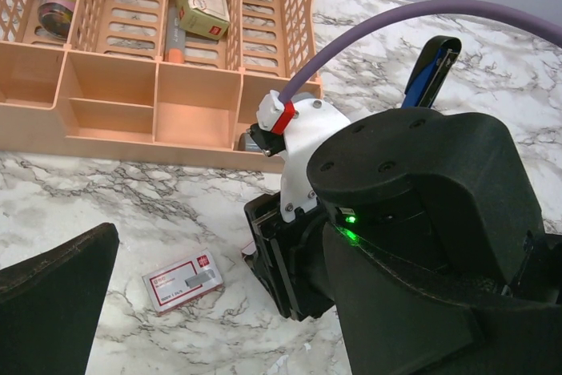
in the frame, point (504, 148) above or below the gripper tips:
above
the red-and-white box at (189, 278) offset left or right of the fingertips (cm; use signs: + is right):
-3.6
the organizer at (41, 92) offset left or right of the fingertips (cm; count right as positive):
-19.5
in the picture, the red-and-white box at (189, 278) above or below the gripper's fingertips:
below
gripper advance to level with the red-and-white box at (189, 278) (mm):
63
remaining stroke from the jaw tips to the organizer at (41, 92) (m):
0.227
